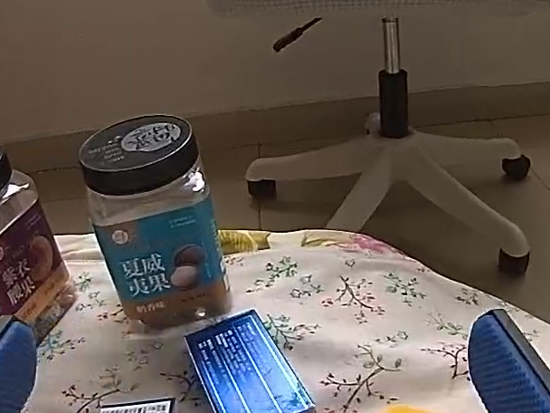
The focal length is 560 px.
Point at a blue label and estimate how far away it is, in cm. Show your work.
Position in the image: (161, 240)
Edge pixels: (109, 272), (219, 245)
Apparent size = sqrt((219 - 109)**2 + (272 - 245)**2) = 113 px
Actual size ~ 9.0 cm
Depth = focal length * actual size / apparent size = 560 * 9.0 / 113 = 44.6 cm
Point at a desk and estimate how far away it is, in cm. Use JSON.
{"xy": [410, 312], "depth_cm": 45.0}
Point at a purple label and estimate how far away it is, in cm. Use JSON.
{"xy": [4, 245], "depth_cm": 41.6}
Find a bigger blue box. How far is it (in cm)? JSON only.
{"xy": [251, 380], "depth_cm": 33.7}
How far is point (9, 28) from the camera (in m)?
1.215
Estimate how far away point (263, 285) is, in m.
0.491
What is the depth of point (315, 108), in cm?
132.7
